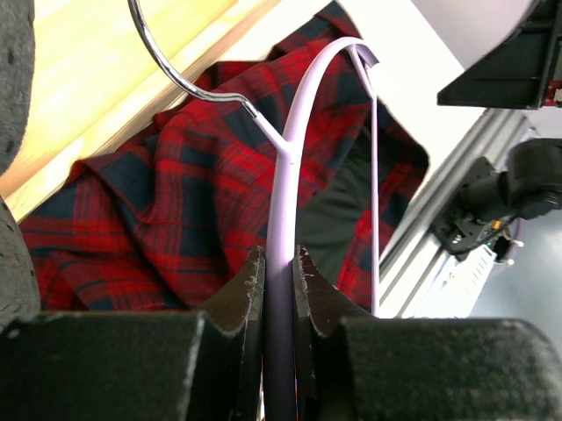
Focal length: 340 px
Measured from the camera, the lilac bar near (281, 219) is 13.4 cm away.
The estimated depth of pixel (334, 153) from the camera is 37.4 cm.
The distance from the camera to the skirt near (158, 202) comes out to 27.7 cm.
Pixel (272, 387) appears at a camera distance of 10.4 cm.
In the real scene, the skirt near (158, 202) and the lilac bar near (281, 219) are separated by 17.4 cm, point to point.
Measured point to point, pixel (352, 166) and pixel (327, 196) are 7.1 cm apart.
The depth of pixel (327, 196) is 36.5 cm.
